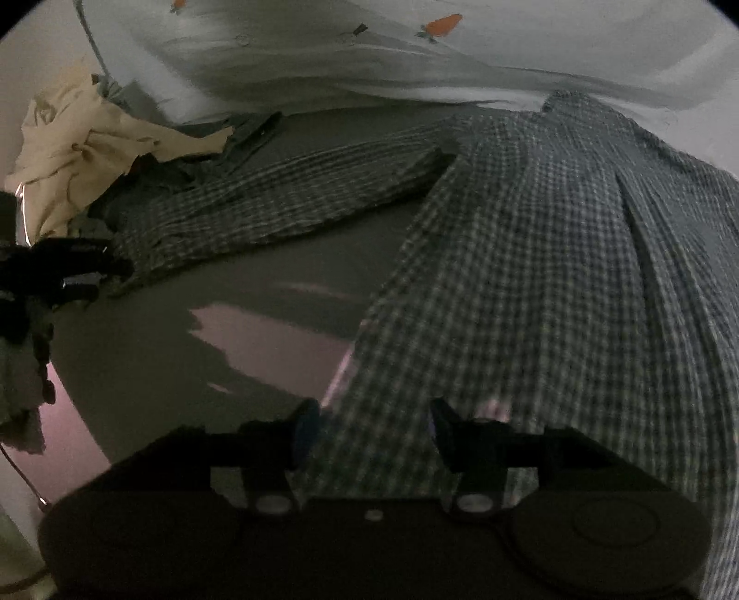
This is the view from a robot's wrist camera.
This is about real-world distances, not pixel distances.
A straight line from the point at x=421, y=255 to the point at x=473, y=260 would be 4 centimeters long.
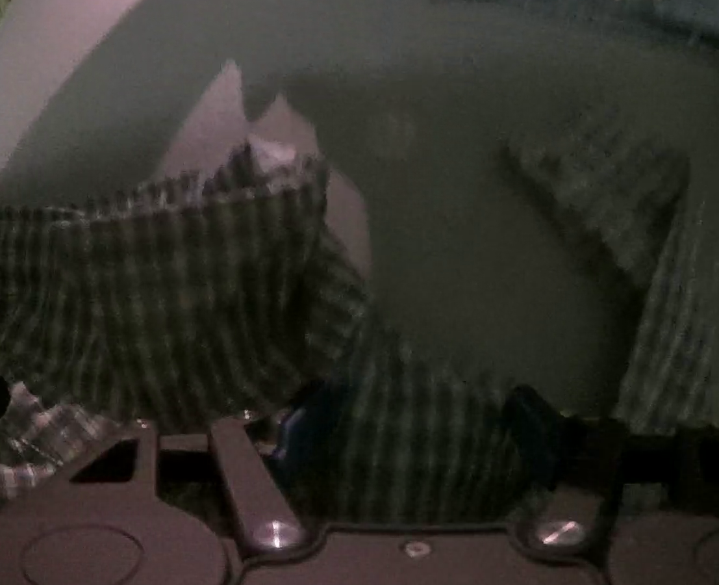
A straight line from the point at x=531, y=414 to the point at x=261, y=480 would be 7 centimeters long.
